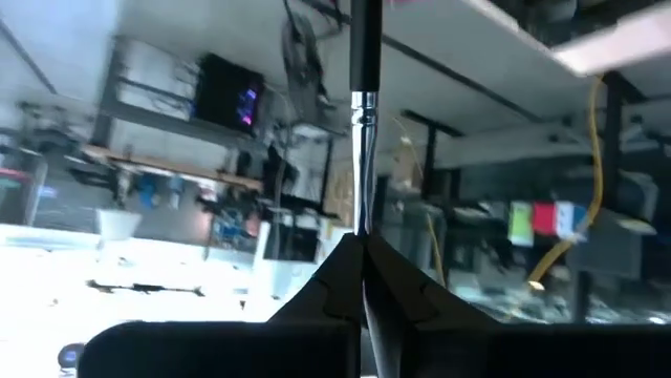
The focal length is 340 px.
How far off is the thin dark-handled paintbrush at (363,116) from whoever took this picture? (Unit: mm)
93 millimeters.

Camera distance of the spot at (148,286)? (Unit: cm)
334.2 centimeters.

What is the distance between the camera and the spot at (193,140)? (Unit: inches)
112.5 inches.

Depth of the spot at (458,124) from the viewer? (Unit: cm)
286.0 centimeters.

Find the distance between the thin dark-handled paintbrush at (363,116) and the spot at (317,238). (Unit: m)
3.270 meters.

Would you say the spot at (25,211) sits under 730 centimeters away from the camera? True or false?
True.

